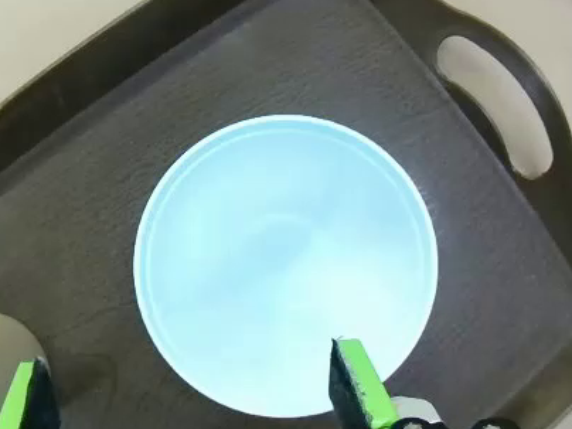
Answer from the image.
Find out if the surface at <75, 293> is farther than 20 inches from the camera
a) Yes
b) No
b) No
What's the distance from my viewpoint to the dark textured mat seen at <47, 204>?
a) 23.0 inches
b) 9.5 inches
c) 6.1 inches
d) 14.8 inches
b) 9.5 inches
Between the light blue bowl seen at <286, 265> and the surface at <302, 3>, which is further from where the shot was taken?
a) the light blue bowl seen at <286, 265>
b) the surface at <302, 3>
b) the surface at <302, 3>
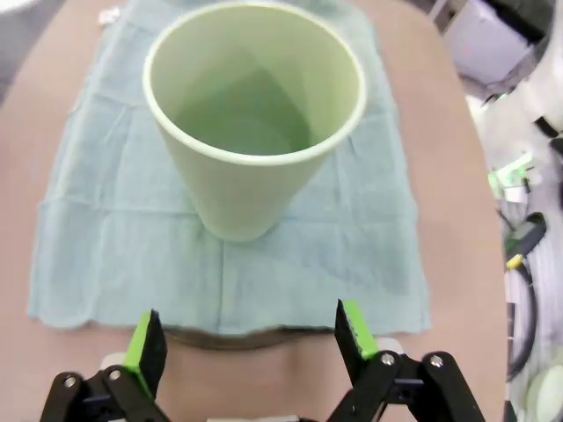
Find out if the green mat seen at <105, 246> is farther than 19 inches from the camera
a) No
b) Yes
a) No
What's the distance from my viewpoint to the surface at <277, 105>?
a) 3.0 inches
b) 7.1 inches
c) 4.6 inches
b) 7.1 inches
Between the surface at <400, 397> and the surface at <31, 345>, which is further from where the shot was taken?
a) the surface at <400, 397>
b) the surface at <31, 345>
b) the surface at <31, 345>
